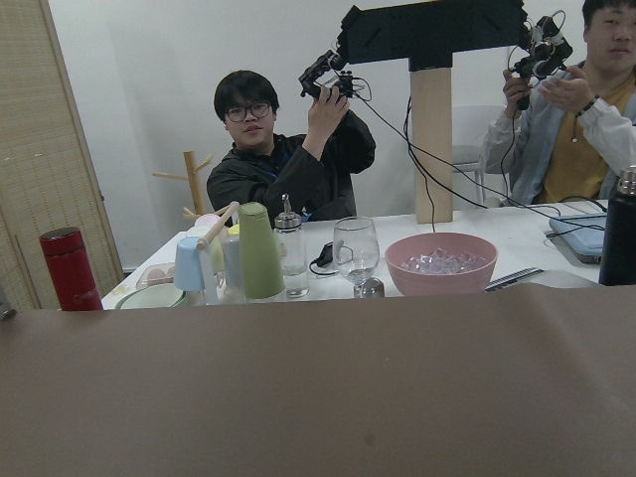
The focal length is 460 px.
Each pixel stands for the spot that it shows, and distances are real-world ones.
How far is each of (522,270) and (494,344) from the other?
389 mm

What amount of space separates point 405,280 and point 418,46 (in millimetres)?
627

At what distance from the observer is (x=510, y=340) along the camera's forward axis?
21.71 inches

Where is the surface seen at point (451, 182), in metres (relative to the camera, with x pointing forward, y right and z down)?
(1.203, 0.346, -0.153)

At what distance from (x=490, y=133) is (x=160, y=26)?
5.852 feet

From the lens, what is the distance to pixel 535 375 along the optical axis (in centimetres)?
49.1

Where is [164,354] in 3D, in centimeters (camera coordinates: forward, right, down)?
(61.1, -20.4, 15.0)

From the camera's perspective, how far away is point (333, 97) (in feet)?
3.967

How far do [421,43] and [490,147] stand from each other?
0.465 m

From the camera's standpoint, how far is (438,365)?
526 millimetres

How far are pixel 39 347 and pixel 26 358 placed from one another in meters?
0.026

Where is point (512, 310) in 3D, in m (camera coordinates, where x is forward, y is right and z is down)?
(0.611, 0.256, 0.092)

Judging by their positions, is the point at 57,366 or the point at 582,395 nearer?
the point at 582,395

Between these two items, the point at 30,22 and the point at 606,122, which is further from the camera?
the point at 30,22

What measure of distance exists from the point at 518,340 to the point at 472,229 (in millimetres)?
665

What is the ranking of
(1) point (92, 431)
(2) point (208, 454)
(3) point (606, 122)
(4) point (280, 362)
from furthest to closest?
(3) point (606, 122), (4) point (280, 362), (1) point (92, 431), (2) point (208, 454)

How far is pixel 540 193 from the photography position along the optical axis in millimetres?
1540

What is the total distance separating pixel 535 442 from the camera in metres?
0.409

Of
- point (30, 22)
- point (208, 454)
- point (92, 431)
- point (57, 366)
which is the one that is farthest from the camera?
point (30, 22)

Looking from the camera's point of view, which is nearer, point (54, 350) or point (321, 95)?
point (54, 350)

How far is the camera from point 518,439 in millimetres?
415

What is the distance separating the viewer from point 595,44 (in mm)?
1282

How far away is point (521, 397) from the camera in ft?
1.518
